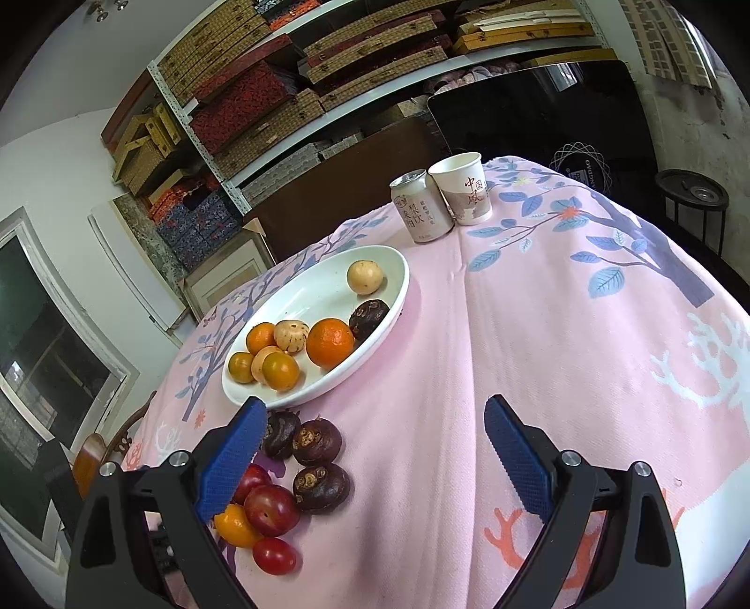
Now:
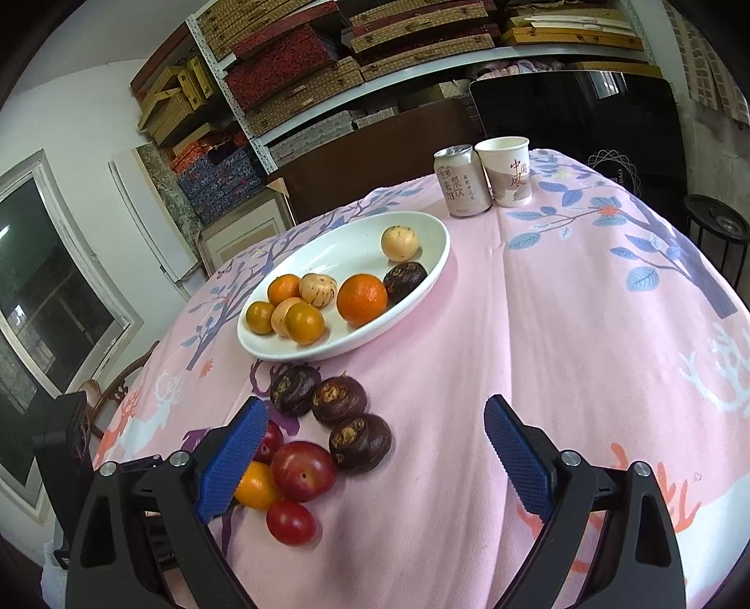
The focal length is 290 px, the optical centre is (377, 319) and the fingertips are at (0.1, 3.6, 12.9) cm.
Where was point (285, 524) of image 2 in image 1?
[269, 557]
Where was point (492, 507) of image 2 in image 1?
[460, 533]
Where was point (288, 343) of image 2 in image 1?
[269, 391]
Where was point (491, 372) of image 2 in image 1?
[454, 402]
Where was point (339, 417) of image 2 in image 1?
[316, 459]
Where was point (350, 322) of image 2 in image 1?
[321, 366]
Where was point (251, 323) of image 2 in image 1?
[234, 373]
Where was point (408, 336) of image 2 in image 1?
[376, 373]
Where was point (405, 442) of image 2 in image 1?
[379, 476]
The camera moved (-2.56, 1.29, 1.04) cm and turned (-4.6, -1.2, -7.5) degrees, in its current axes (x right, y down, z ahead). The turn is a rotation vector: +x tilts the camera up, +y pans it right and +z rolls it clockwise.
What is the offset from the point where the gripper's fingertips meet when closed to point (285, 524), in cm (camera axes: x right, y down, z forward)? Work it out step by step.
In image 1: (269, 557)
Lens distortion: too large to triangulate
Depth by eye ~ 13.2 cm
Right of the camera ~ -5.4 cm
Down from the camera ~ 12.0 cm
From the fingertips = (right, down, depth) - fingertips = (-5.4, 12.0, 13.2) - (0.1, 3.6, 12.9) = (-5.5, 8.4, 0.3) cm
Between the fingers? no
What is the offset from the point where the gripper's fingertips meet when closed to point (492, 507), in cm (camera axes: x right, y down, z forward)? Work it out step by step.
In image 1: (460, 533)
Lens distortion: too large to triangulate
Depth by eye ~ 11.5 cm
Right of the camera ~ 5.8 cm
Down from the camera ~ 9.5 cm
From the fingertips = (right, down, depth) - fingertips = (5.8, 9.5, 11.5) - (0.1, 3.6, 12.9) = (5.7, 5.9, -1.4) cm
Between the fingers? no
